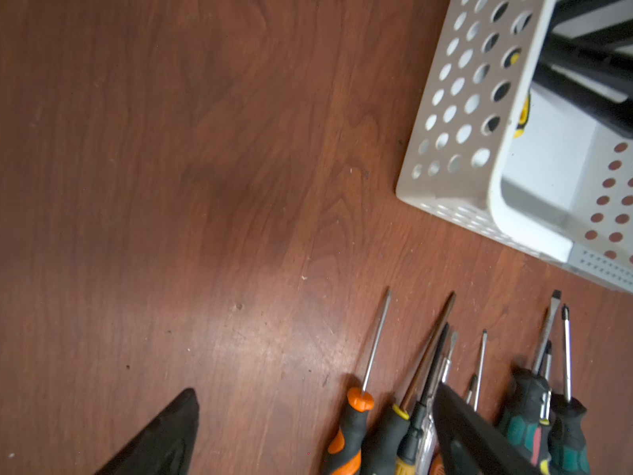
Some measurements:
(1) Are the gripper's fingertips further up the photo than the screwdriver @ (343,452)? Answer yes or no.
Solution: yes
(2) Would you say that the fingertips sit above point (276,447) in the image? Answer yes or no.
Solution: yes
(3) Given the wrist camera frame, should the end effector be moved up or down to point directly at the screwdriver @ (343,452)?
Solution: down
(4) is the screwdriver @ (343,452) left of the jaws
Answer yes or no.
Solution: no
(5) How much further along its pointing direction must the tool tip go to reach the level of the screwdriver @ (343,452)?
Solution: 1.9in
